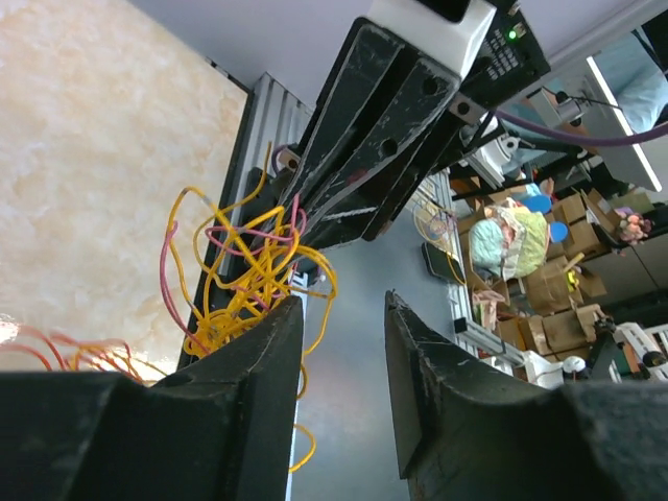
<question>Depth of the spot at <542, 275> from the viewer?</question>
<answer>The depth is 108.7 in.</answer>
<question>Find out if the spot at <357, 183> is farther than 20 in from the camera
True or false?</question>
<answer>False.</answer>
<question>Of the two, the spot at <74, 150> and the spot at <374, 157>, which one is farther back?</question>
<answer>The spot at <74, 150> sits farther back.</answer>
<question>The spot at <377, 481> and the spot at <647, 283>: distance?</question>
<answer>Roughly 136.6 in in a straight line.</answer>
<question>The spot at <296, 355> is how far from the spot at <542, 275>?</question>
<answer>About 117.2 in.</answer>
<question>Estimate the distance between the camera and the spot at <296, 355>.</question>
<answer>Looks like 5.2 in.</answer>
<question>depth of the spot at <377, 481></question>
<answer>I'd estimate 19.9 in.</answer>
<question>I'd like the distance from the camera to the spot at <647, 283>.</question>
<answer>Approximately 121.6 in.</answer>
